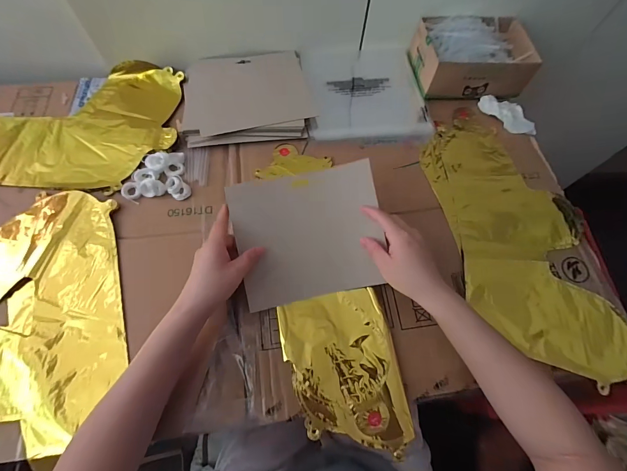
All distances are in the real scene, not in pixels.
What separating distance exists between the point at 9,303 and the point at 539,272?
71.7 centimetres

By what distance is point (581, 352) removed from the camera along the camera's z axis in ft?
1.375

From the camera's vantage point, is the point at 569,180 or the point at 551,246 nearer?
the point at 551,246

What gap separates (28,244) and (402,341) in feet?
1.691

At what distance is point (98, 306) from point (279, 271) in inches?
9.19

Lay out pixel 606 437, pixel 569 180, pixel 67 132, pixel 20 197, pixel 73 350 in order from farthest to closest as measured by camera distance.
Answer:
pixel 569 180 → pixel 606 437 → pixel 67 132 → pixel 20 197 → pixel 73 350

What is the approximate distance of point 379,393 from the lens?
381 mm

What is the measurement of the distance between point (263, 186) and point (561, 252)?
442 millimetres

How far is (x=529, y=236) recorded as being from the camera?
1.546 ft

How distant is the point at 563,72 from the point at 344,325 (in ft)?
3.871

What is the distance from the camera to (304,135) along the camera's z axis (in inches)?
20.54

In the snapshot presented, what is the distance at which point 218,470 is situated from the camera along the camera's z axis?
48.2 centimetres

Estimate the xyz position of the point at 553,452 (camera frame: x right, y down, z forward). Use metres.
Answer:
(0.238, 0.216, 0.315)

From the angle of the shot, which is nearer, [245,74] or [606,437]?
[245,74]

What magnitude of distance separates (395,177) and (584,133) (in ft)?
3.247

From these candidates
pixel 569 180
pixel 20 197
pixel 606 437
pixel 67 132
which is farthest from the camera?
pixel 569 180

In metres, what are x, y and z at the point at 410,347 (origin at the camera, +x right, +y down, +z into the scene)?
(0.126, 0.145, 0.410)

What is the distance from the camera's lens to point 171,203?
1.545 ft

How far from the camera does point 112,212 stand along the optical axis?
45.2 centimetres

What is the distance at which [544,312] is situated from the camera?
447 millimetres

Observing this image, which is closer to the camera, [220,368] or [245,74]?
[220,368]

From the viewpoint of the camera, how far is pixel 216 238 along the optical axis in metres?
0.371

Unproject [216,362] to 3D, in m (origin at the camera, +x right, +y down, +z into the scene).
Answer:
(-0.119, 0.156, 0.391)
